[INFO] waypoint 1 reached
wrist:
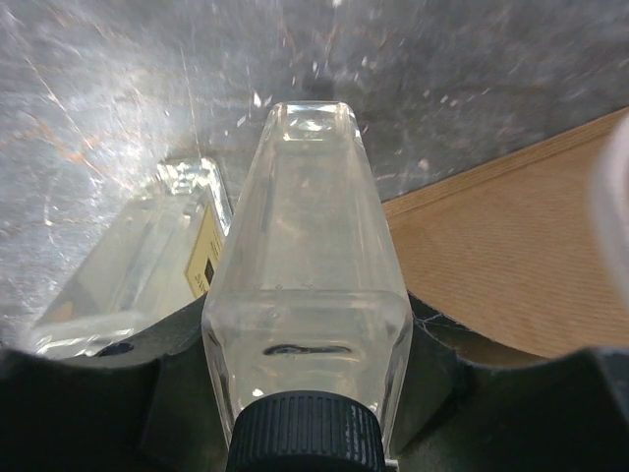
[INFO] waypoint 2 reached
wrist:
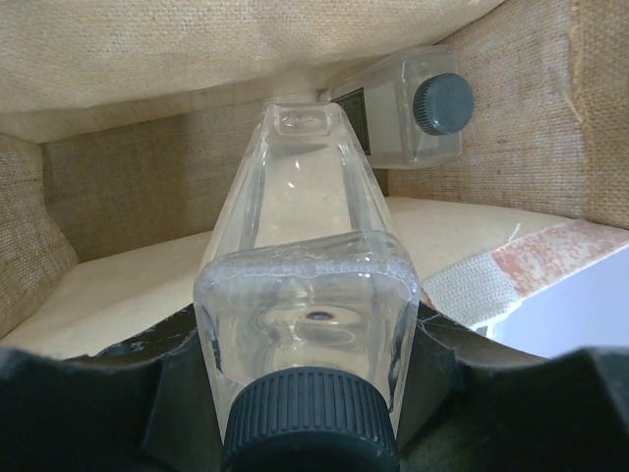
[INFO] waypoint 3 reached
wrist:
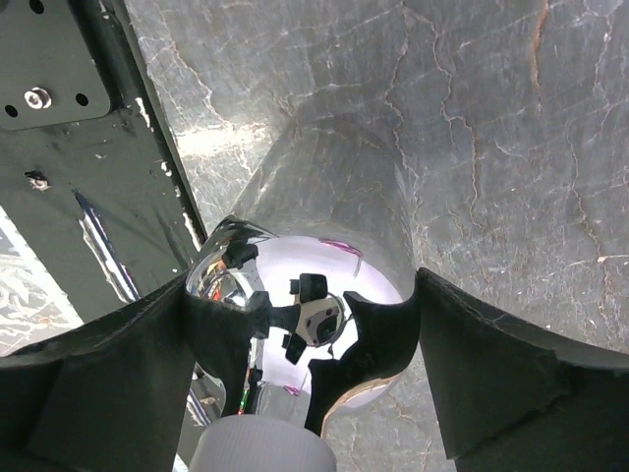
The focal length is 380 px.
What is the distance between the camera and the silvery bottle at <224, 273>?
11 centimeters.

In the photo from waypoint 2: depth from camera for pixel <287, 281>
8 centimeters.

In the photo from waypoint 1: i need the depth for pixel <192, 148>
26 centimeters.

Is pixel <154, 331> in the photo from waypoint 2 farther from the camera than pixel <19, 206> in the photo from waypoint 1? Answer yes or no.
No.

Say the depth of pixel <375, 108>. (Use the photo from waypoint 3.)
19 centimeters.

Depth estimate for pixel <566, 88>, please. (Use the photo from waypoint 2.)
19 centimeters.

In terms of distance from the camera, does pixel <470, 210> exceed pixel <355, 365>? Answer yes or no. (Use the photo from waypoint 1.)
Yes.

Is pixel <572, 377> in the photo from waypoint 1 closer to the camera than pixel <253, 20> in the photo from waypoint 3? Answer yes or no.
Yes.

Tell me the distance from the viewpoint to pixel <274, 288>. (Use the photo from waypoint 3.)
10 centimeters.

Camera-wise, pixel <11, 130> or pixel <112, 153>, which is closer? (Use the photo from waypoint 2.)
Pixel <11, 130>.

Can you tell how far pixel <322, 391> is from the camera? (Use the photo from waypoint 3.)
10 centimeters.

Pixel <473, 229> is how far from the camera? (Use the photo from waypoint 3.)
22 centimeters.

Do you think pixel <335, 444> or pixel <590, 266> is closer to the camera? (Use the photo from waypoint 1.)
Pixel <335, 444>.

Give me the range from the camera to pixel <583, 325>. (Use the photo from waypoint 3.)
26 centimeters.

